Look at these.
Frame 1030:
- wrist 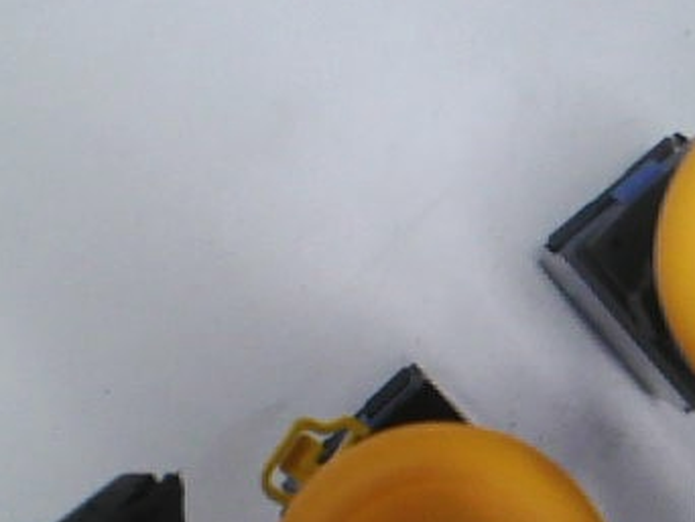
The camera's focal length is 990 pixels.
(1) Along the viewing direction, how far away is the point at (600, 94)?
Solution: ~17.7 cm
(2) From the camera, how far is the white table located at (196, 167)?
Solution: ~17.9 cm
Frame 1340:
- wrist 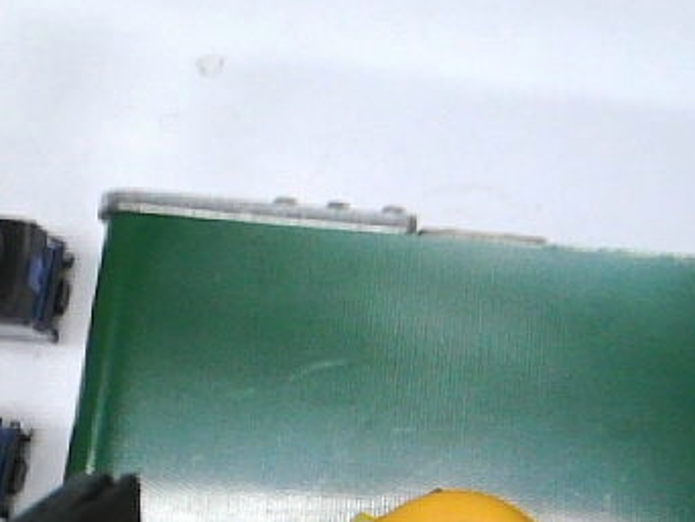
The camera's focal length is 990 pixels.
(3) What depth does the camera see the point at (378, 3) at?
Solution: ~34.3 cm
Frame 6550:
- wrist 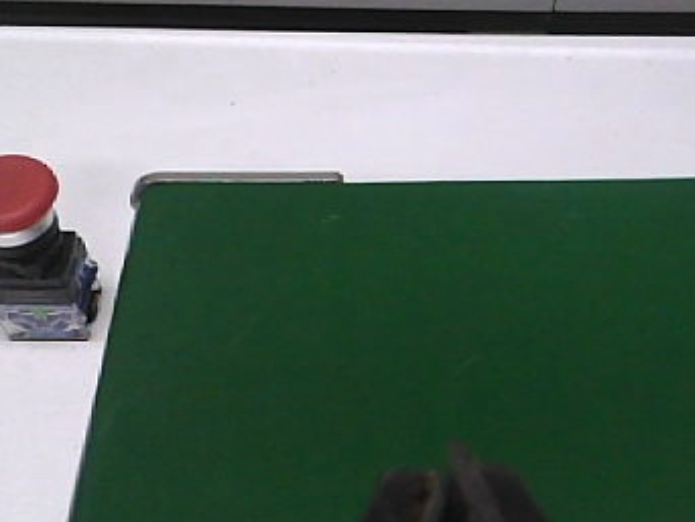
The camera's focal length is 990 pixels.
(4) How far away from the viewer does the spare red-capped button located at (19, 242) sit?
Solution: ~38.4 cm
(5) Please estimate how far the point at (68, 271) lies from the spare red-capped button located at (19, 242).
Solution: ~2.8 cm
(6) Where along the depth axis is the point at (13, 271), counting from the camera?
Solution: ~39.6 cm
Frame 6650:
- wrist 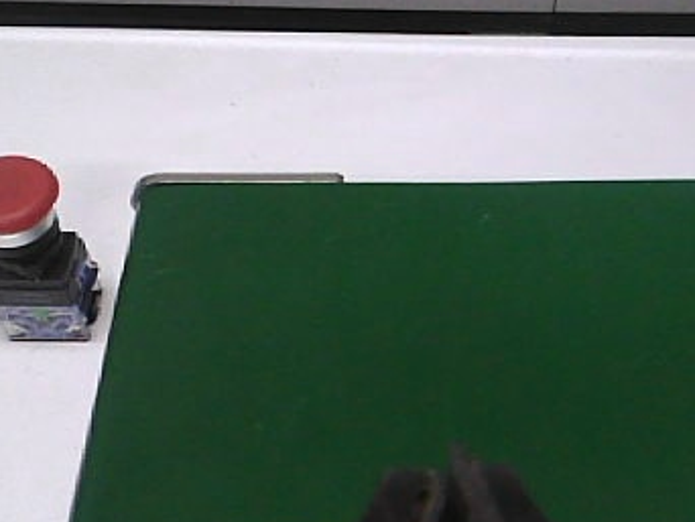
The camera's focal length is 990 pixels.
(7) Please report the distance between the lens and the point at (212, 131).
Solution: ~51.3 cm
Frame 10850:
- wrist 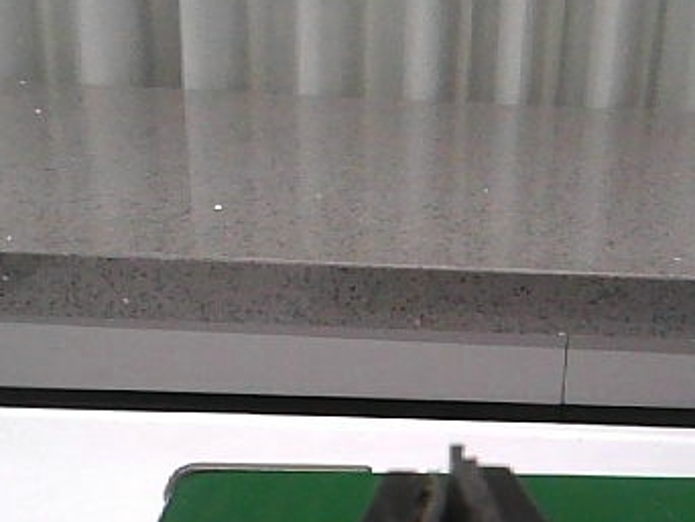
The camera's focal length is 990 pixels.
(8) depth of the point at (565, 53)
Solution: ~108.4 cm
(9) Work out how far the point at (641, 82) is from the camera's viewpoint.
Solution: ~109.5 cm
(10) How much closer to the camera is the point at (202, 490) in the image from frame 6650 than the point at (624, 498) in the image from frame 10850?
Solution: 7.2 cm
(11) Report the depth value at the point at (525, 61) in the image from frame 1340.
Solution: ~33.4 cm
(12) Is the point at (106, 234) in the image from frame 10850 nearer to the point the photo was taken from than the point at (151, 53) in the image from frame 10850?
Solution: yes
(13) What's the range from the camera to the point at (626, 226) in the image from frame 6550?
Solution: ~36.5 cm
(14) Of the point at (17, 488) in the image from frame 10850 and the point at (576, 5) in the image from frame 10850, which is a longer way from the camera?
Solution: the point at (576, 5) in the image from frame 10850
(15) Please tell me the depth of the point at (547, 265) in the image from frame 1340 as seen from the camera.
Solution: ~24.4 cm
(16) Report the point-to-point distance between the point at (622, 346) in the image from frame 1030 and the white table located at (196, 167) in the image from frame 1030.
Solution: ~8.0 cm
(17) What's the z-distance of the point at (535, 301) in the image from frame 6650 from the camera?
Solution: ~34.4 cm
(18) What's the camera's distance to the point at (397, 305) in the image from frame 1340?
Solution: ~24.3 cm
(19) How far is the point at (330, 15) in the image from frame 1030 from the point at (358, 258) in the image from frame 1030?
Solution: ~4.3 cm
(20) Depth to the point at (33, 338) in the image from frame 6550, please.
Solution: ~42.9 cm
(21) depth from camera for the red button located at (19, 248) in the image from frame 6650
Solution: ~38.7 cm
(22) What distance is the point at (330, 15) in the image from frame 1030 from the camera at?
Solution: ~18.0 cm
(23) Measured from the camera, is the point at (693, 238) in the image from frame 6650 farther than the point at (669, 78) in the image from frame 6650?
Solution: no
